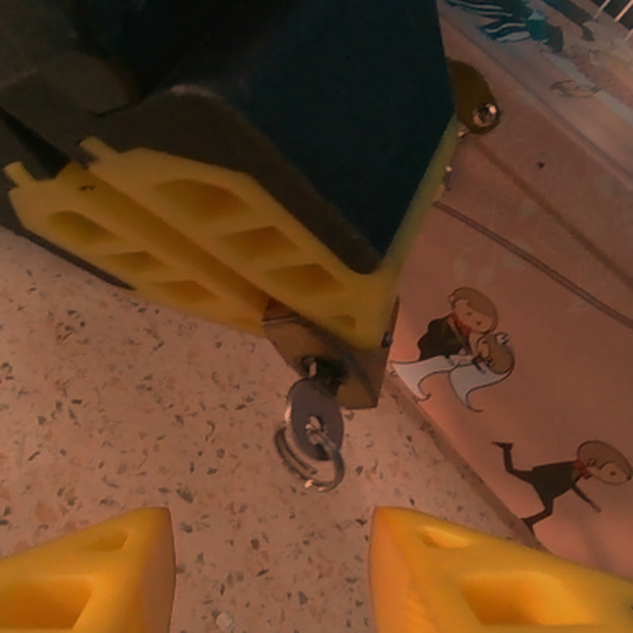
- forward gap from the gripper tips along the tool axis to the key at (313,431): 2.0 centimetres.
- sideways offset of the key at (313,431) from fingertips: 0.7 centimetres to the right.
